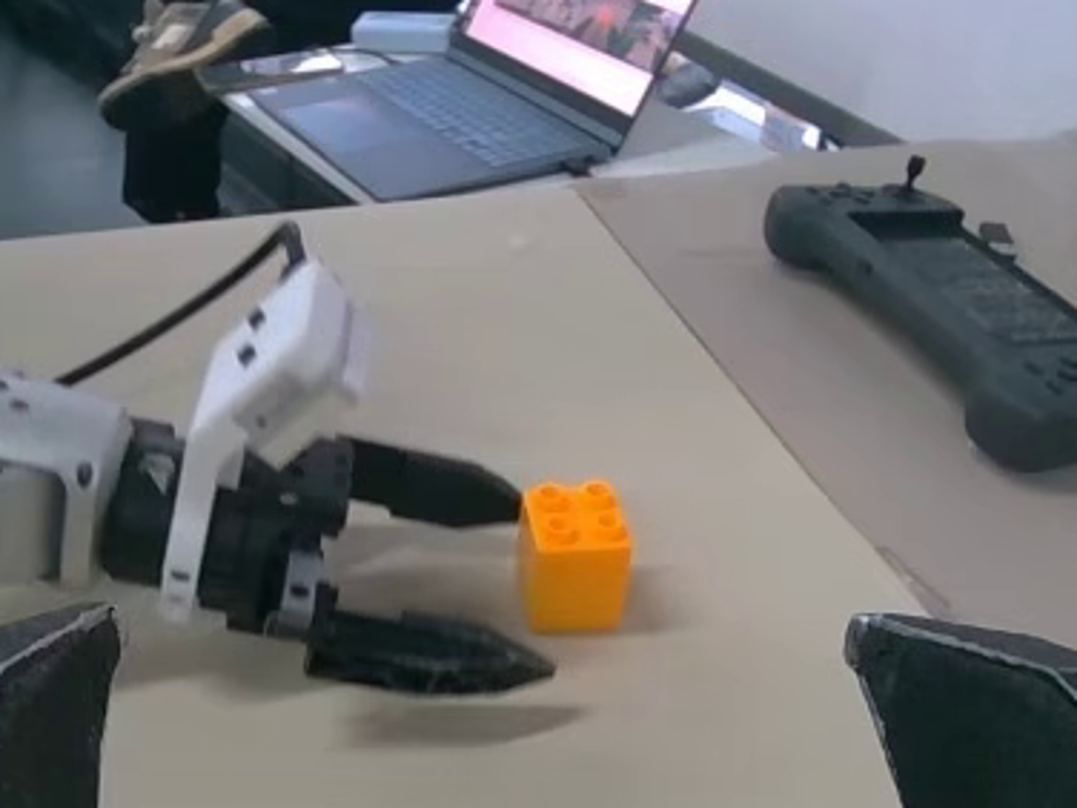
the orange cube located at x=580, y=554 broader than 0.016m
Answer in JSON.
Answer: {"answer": true}
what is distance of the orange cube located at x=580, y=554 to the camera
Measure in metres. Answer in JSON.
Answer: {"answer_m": 0.350}
